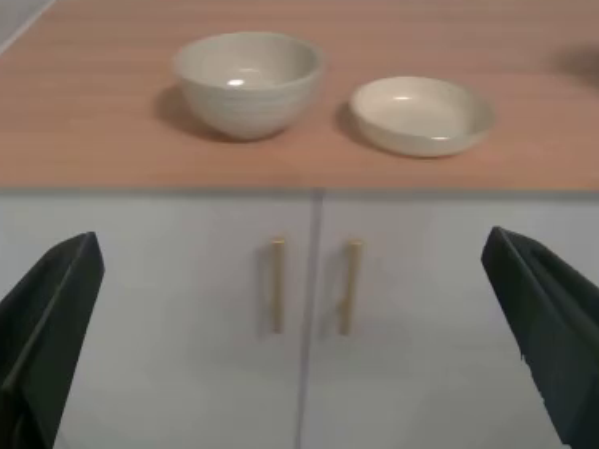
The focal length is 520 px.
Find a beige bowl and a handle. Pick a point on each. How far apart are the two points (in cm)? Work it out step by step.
Beige bowl: pixel (249, 72), depth ≈ 55.9 cm
Handle: pixel (352, 248), depth ≈ 54.9 cm
Gap across the image ≈ 21.9 cm
Depth gap = 55.9 - 54.9 = 1.0 cm
Total distance = √(gap across the image² + depth gap²) = √(21.9² + 1.0²) = 21.9 cm
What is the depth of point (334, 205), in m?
0.514
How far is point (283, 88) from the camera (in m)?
0.444
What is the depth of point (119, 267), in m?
0.576
